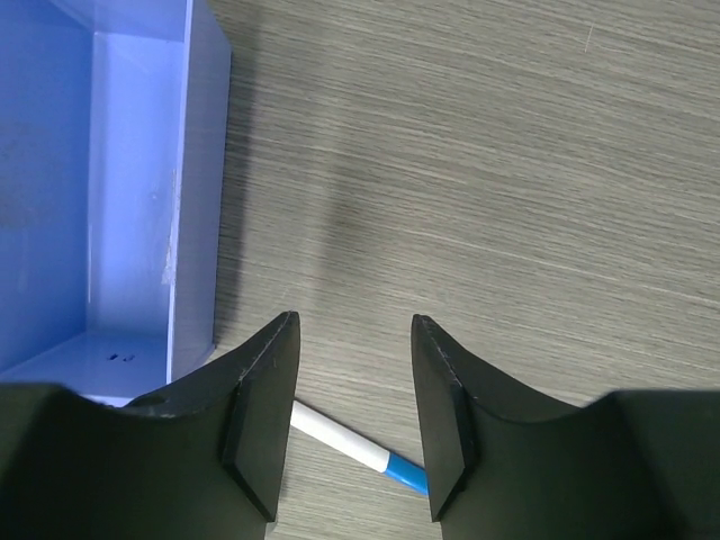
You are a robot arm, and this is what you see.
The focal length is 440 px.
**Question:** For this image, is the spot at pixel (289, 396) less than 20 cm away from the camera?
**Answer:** yes

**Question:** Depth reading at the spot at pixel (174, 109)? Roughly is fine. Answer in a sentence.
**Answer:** The spot at pixel (174, 109) has a depth from the camera of 23 cm.

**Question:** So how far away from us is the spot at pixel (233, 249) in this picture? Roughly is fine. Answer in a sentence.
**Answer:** The camera sees the spot at pixel (233, 249) at a depth of 24 cm.

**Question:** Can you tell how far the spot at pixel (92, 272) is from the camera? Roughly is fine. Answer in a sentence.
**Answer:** The camera depth at the spot at pixel (92, 272) is 24 cm.

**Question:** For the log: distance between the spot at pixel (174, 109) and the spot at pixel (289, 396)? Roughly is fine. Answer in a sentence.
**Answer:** The straight-line distance between the spot at pixel (174, 109) and the spot at pixel (289, 396) is 18 cm.

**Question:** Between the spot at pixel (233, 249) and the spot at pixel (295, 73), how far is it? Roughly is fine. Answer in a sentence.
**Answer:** The actual distance between the spot at pixel (295, 73) and the spot at pixel (233, 249) is close to 10 cm.

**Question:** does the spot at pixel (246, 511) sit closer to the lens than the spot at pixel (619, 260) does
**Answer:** yes

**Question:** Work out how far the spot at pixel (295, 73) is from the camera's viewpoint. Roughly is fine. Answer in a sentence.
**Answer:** The range from the camera to the spot at pixel (295, 73) is 23 cm.

